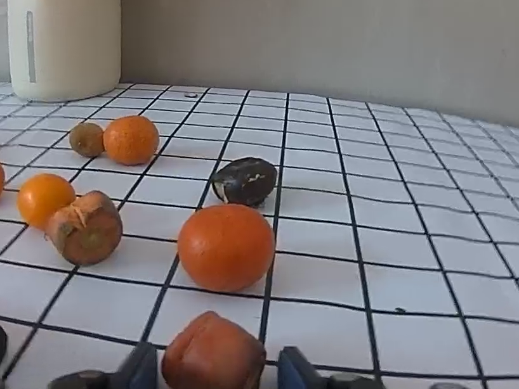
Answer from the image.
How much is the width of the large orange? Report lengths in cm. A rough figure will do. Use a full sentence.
Edge to edge, the large orange spans 4 cm.

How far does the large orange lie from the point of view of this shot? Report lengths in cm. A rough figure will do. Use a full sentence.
The large orange appears at a camera distance of 20 cm.

